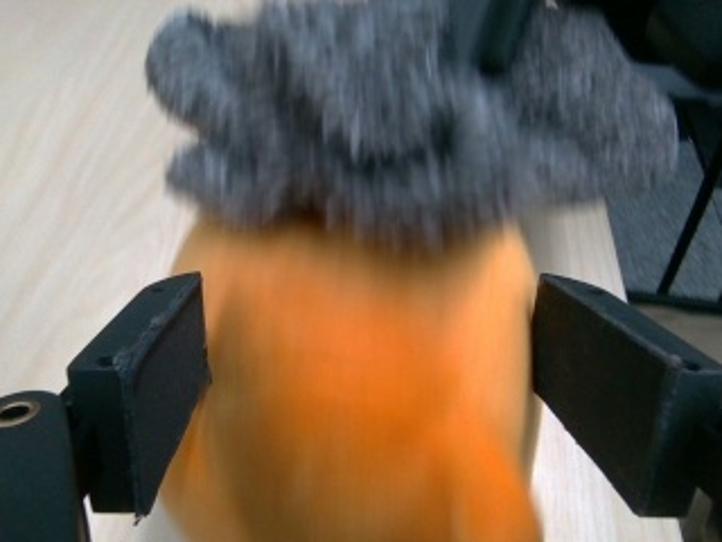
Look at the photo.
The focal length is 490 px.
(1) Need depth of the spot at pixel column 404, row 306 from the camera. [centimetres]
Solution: 9.3cm.
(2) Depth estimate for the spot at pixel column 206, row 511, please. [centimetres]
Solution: 9.4cm.
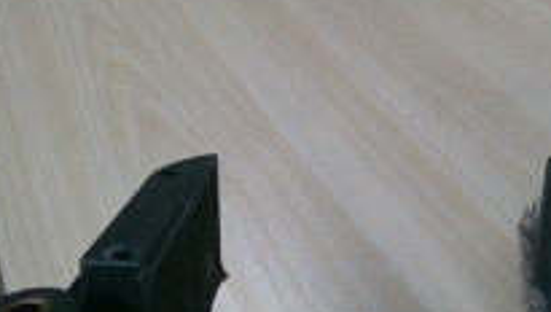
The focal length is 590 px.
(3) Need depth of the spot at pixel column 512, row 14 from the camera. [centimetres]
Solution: 17.8cm.
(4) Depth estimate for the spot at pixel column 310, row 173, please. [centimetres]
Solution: 17.7cm.
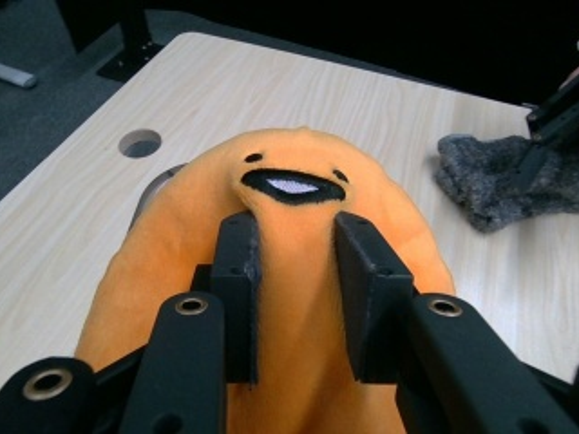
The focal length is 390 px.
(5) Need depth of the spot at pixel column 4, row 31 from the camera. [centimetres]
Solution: 184.0cm.
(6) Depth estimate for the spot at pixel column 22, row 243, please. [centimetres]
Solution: 35.5cm.
